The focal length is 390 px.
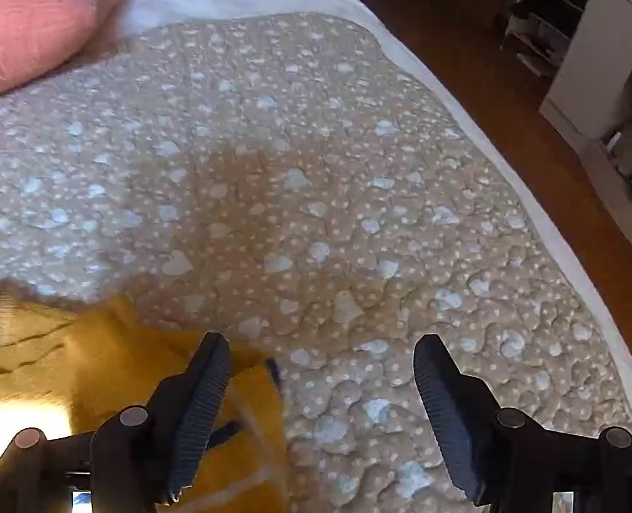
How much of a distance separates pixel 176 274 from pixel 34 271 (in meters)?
0.102

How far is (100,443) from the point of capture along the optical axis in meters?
0.064

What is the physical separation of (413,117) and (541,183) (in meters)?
1.131

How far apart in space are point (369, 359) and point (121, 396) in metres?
0.125

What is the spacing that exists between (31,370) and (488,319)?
10.11 inches

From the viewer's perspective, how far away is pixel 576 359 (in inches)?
7.86

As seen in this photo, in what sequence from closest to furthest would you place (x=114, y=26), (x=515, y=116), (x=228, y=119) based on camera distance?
(x=228, y=119) < (x=114, y=26) < (x=515, y=116)

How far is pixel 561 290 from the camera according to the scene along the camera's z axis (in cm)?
22.7

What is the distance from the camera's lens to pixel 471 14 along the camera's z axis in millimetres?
1953

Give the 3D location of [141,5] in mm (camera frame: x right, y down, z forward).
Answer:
(-259, -365, 441)

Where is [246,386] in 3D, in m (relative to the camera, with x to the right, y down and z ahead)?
(-0.032, 0.060, 0.169)

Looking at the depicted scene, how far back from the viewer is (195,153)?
26.5 cm

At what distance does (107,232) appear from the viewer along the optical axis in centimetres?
22.5

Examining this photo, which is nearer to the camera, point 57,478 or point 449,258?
point 57,478

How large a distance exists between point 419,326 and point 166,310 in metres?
0.141

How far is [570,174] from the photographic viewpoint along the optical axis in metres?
1.237

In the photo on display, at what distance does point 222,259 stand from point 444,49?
195.4cm

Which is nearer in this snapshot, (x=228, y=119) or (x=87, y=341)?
(x=87, y=341)

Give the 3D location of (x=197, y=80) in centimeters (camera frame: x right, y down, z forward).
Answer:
(-10.8, -15.8, 31.4)

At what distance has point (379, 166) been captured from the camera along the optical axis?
0.901 feet

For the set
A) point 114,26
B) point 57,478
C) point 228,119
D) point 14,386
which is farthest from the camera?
point 114,26

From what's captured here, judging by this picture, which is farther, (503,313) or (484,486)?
(503,313)

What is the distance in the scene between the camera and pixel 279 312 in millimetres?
210
